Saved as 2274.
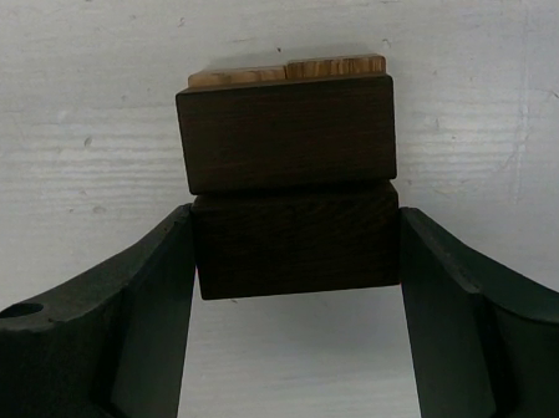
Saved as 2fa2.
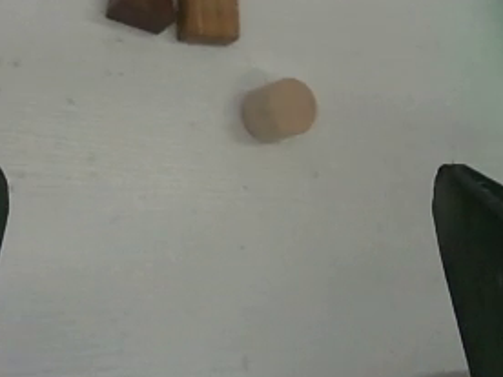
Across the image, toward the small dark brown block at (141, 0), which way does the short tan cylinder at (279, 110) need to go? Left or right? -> left
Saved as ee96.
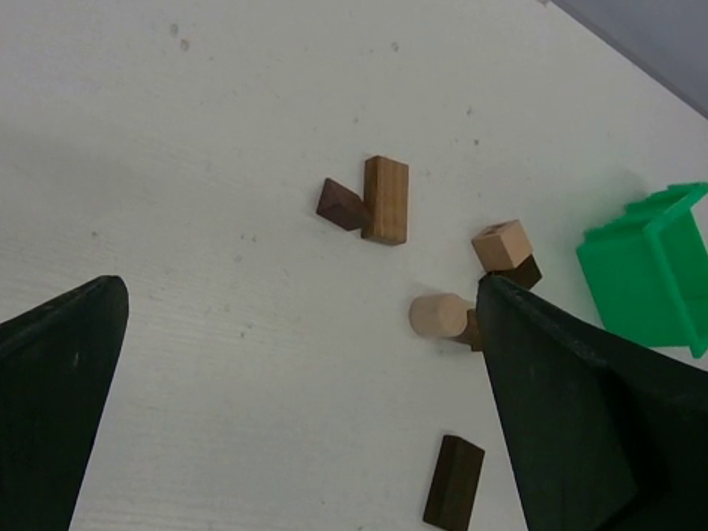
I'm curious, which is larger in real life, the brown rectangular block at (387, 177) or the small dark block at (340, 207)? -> brown rectangular block
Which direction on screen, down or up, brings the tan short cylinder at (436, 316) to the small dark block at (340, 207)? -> up
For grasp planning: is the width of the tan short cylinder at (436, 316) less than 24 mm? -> no
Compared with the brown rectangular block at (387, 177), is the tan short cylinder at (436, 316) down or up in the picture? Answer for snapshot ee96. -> down
